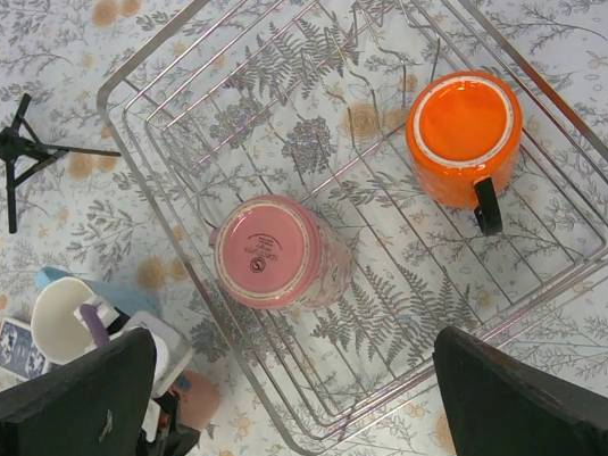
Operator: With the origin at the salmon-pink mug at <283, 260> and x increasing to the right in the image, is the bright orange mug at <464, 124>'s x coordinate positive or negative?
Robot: Positive.
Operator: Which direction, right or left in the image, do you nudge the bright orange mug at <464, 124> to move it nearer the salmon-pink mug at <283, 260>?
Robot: Left.
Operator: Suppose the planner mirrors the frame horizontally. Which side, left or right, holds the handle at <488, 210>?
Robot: Left.
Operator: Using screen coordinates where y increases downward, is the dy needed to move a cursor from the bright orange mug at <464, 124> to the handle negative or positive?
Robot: Positive.
